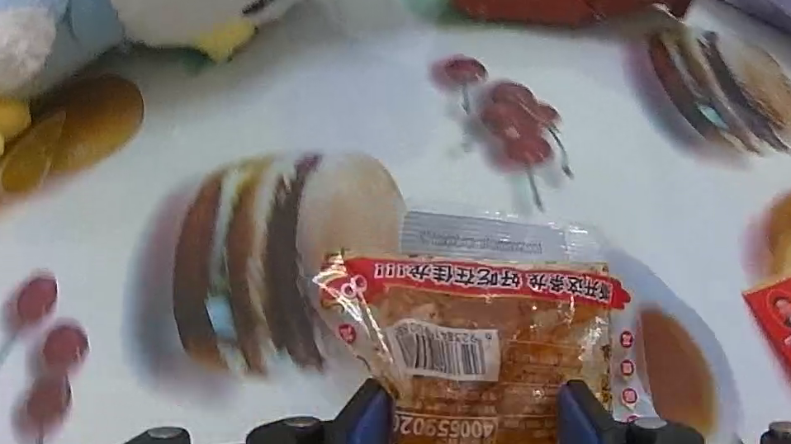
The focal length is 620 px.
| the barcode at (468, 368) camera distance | 14 cm. |
